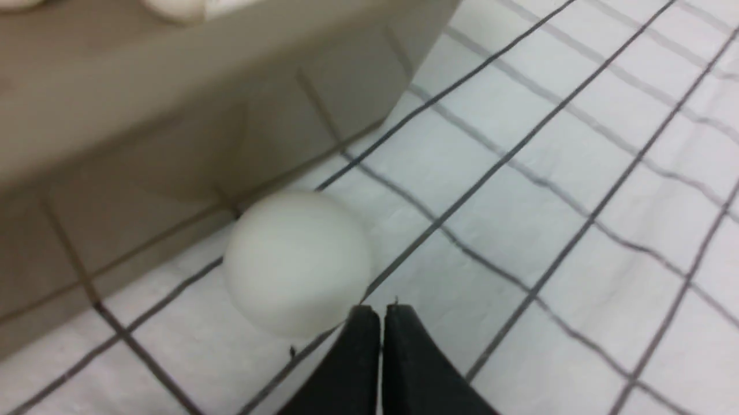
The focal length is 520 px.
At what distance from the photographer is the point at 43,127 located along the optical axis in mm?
70

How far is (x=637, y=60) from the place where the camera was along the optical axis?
0.277 metres

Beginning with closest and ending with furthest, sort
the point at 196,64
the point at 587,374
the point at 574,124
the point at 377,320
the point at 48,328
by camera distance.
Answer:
the point at 196,64
the point at 377,320
the point at 48,328
the point at 587,374
the point at 574,124

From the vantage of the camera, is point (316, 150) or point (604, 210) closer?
point (316, 150)

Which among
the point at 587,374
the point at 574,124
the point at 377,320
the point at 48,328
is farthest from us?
the point at 574,124

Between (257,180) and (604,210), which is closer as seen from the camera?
(257,180)

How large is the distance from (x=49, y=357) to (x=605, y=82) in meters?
0.256

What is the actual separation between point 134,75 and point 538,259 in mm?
149

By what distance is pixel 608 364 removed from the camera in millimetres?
168

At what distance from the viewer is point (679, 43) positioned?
29.5 cm

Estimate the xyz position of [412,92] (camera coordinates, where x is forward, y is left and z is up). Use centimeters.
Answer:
(22.7, -1.8, 5.3)

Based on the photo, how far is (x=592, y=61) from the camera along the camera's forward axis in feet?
0.877

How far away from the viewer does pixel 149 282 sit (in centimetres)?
15.5

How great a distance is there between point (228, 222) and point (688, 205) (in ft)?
0.606

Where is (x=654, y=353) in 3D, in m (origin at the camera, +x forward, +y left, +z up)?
(0.173, -0.094, -0.046)

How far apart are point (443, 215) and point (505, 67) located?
0.101 m

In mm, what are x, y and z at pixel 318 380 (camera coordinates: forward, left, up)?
(83, 8, -27)

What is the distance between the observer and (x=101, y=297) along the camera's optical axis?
0.149m

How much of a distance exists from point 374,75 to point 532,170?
0.099m

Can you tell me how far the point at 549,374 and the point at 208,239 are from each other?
0.115m

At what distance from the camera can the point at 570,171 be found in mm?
216

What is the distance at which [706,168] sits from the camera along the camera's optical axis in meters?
0.234

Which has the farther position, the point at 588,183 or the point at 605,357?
the point at 588,183
